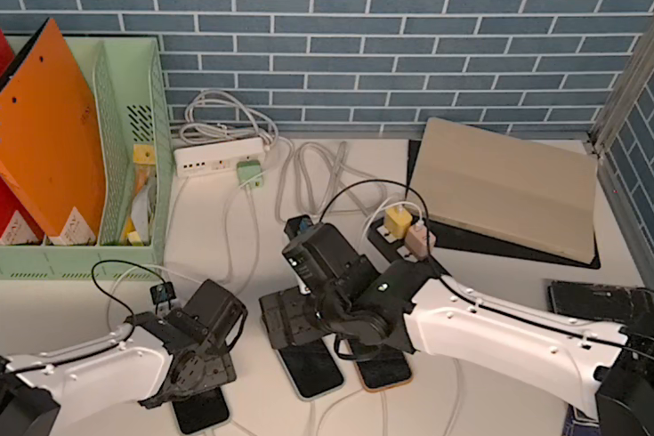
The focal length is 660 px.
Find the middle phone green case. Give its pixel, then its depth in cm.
(310, 375), 90.4 cm
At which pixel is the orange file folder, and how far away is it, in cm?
(38, 128), 84.7 cm
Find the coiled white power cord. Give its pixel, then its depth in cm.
(333, 180), 114.3 cm
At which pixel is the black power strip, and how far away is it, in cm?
(395, 247), 104.4 cm
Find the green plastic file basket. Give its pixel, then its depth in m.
(125, 82), 1.052 m
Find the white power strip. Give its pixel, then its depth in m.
(221, 162), 1.157 m
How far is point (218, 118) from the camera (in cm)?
123.2
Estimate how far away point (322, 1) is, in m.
1.047
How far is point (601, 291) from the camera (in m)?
0.999
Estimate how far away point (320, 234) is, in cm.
68.0
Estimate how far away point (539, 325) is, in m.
0.533
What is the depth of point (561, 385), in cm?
51.0
